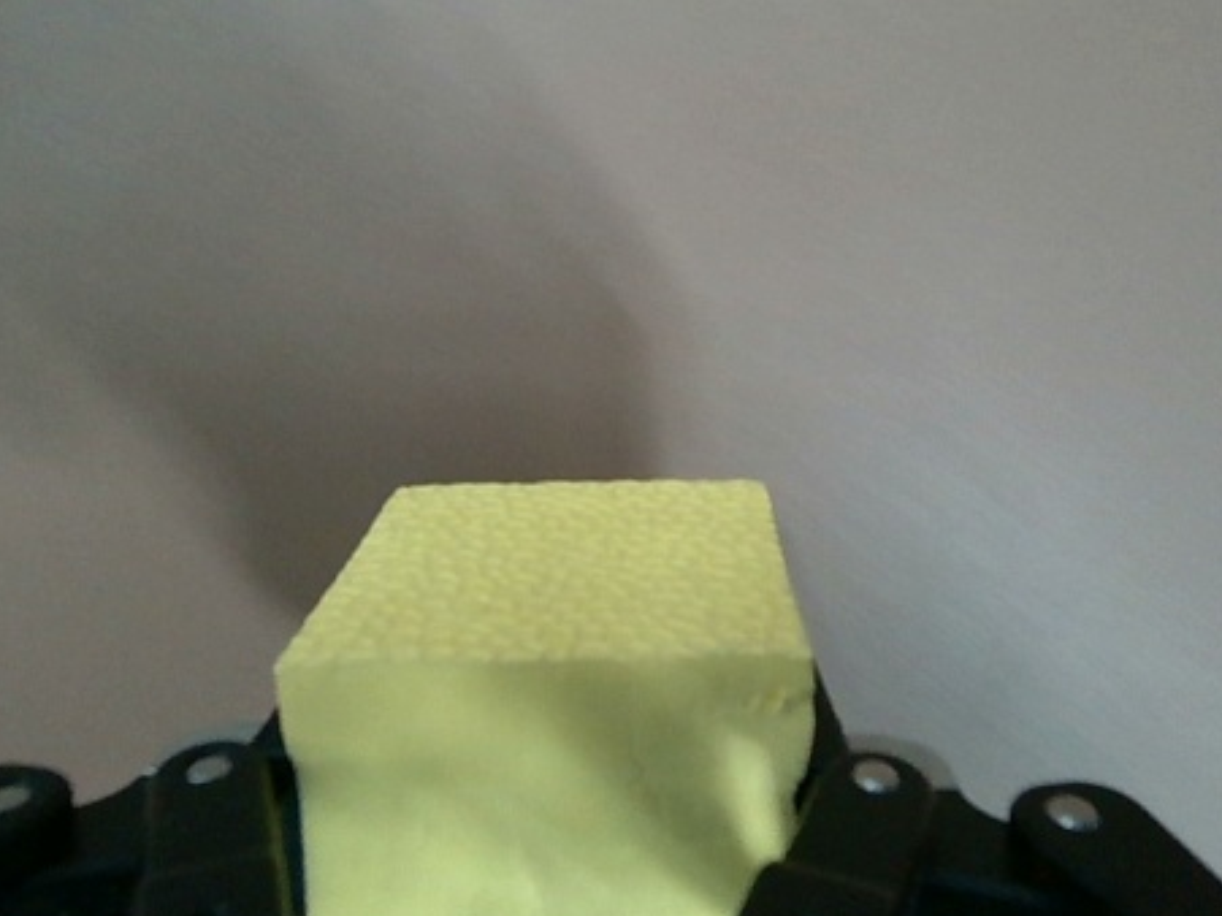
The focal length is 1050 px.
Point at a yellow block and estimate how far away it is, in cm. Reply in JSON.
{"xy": [548, 695], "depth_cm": 11.4}
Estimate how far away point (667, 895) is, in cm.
11.9
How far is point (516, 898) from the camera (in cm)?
11.9
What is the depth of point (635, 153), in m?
0.20
